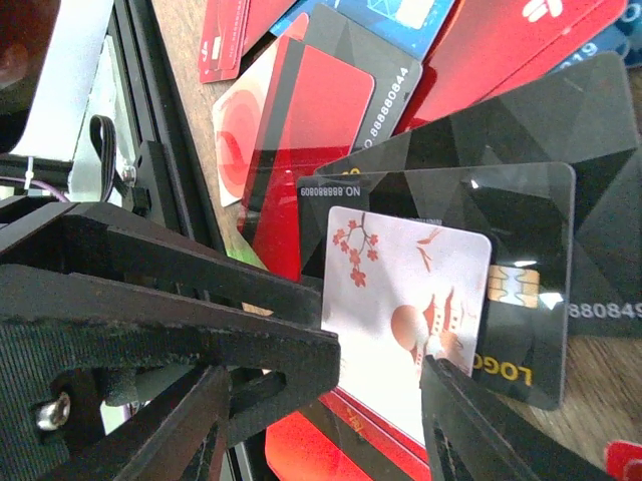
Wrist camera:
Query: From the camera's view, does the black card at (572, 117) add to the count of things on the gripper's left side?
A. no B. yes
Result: A
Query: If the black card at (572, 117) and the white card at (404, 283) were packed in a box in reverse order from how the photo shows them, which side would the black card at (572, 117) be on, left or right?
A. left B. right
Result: A
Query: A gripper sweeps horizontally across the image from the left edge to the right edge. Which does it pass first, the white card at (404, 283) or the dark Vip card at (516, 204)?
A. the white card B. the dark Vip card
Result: A
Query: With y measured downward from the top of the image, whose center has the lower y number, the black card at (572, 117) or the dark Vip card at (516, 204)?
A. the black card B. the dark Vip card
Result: A
